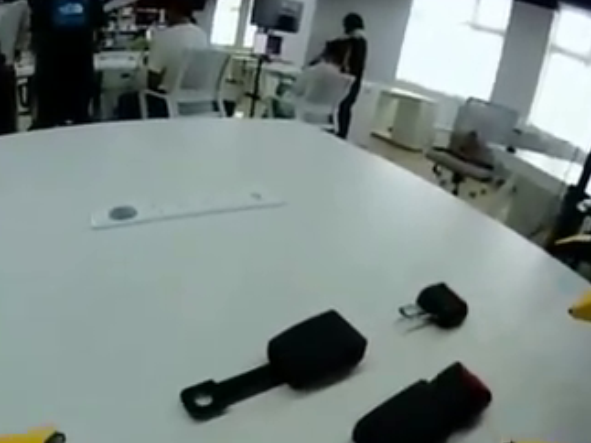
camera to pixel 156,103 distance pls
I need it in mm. 2615 millimetres.
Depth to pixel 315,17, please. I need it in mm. 6397 millimetres.
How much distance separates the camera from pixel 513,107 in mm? 3967 millimetres.
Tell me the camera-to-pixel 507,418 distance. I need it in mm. 283 millimetres.
